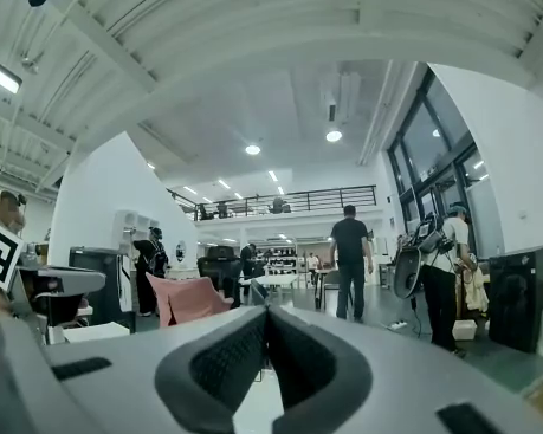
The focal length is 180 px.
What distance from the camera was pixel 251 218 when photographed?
680.2 cm

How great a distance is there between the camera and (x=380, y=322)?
6.952 ft

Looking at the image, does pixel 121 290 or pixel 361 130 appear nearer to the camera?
pixel 121 290

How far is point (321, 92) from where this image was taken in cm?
411.9

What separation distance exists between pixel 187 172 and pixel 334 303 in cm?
782.3

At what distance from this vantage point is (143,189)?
11.245ft

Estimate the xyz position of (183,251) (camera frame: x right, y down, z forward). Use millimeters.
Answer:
(-2476, 967, 4686)

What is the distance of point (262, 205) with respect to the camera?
23.809 feet

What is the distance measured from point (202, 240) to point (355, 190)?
621.5cm

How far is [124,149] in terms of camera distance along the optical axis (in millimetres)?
2913

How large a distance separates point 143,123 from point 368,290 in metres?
9.112

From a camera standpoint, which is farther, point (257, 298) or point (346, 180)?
point (346, 180)

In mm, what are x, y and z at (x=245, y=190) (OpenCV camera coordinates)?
(-1148, -1155, 7787)

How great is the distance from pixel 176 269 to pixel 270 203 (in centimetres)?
436.8

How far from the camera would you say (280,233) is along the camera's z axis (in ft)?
23.618

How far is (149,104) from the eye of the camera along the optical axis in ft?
4.217

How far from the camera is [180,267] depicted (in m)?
4.312

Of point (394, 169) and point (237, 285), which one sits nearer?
point (237, 285)

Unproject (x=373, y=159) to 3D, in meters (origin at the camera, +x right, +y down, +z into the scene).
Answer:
(3.740, -2.142, 5.933)

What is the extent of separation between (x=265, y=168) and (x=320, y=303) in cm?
581.5

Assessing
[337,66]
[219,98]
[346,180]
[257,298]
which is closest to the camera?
[257,298]

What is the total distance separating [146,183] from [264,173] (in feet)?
16.160

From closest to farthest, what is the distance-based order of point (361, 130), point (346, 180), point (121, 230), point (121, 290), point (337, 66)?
point (121, 290), point (121, 230), point (337, 66), point (361, 130), point (346, 180)
